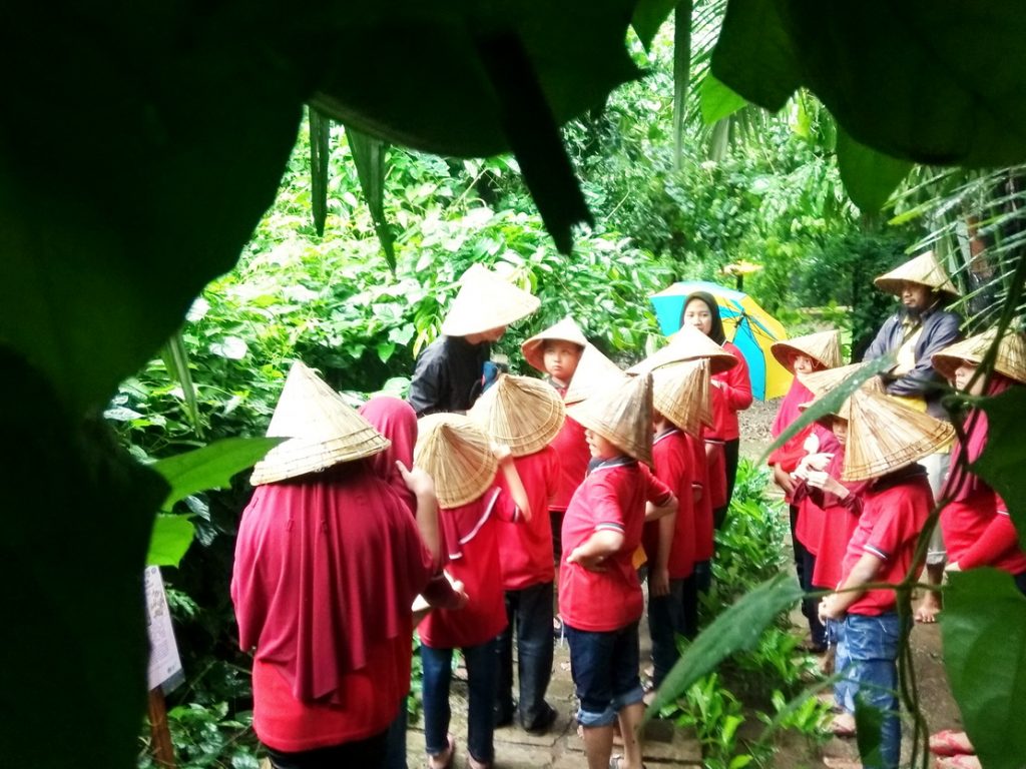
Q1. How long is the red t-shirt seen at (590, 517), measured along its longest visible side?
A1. Roughly 0.62 metres.

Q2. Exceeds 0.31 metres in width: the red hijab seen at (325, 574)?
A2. Yes.

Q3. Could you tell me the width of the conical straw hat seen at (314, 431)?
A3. Roughly 0.38 metres.

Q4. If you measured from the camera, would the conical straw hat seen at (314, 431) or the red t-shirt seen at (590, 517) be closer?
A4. The conical straw hat.

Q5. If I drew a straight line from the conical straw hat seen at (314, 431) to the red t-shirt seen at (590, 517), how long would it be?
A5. Roughly 1.13 metres.

